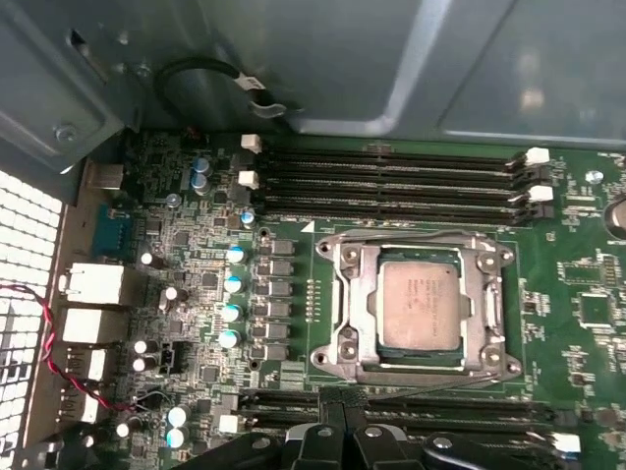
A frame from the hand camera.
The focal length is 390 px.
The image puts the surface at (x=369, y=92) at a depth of 186 millimetres.
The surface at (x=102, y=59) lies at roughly 144 millimetres from the camera.
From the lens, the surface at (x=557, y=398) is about 186 millimetres away.
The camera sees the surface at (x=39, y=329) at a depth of 157 millimetres.
